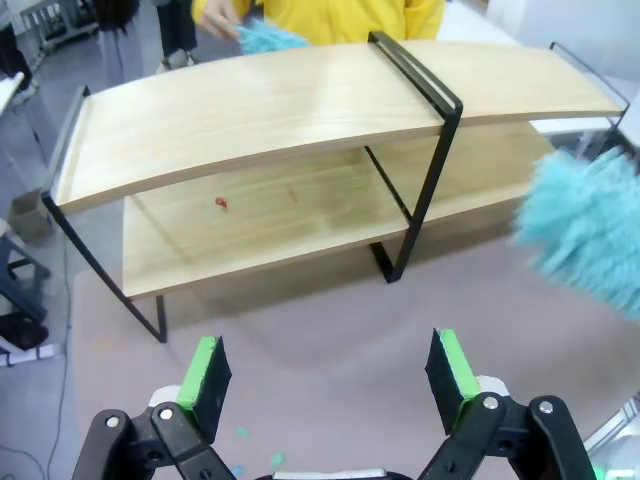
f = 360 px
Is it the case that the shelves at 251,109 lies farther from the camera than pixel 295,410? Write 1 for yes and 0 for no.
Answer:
0
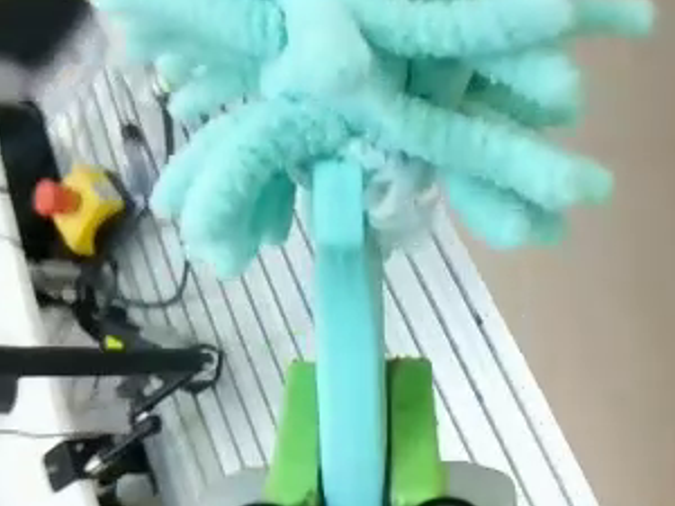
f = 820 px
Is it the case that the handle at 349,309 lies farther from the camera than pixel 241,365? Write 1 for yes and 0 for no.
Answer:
0
